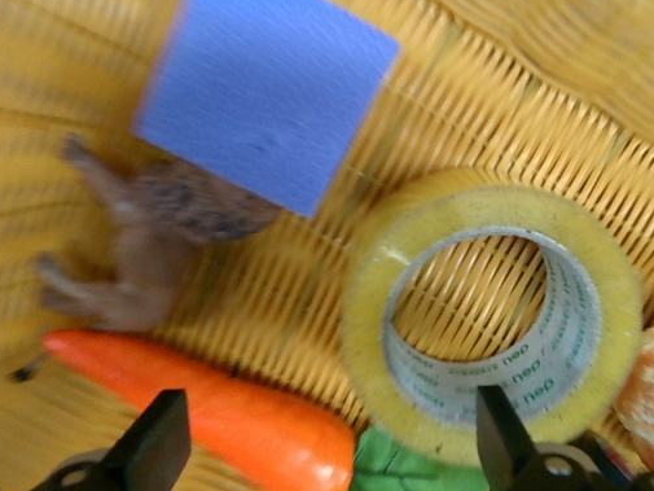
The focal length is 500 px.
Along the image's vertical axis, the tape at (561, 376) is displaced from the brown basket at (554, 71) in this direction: down.
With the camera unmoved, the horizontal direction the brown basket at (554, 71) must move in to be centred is left.
